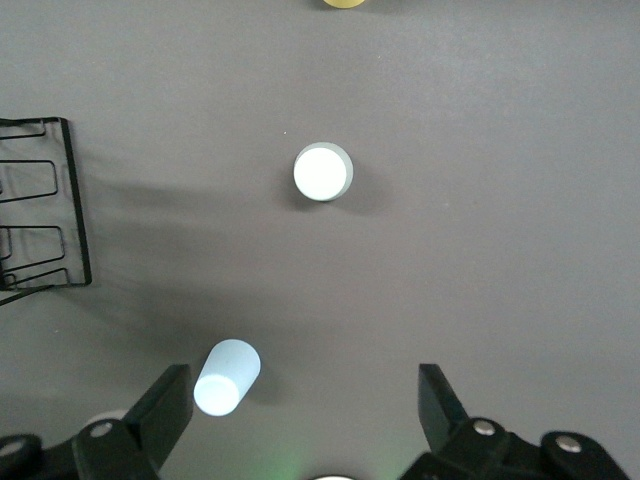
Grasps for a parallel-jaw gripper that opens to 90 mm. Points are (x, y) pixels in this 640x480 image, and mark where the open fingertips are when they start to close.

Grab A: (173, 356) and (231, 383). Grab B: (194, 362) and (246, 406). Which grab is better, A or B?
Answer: B

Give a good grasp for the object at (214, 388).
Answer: [[196, 365], [253, 394]]

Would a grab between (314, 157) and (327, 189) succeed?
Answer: No

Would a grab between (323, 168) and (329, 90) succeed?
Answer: No

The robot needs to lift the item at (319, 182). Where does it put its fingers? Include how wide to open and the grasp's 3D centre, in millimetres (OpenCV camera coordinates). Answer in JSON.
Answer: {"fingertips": [[308, 141], [334, 205]], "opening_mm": 79, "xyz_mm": [-1, -78, 447]}

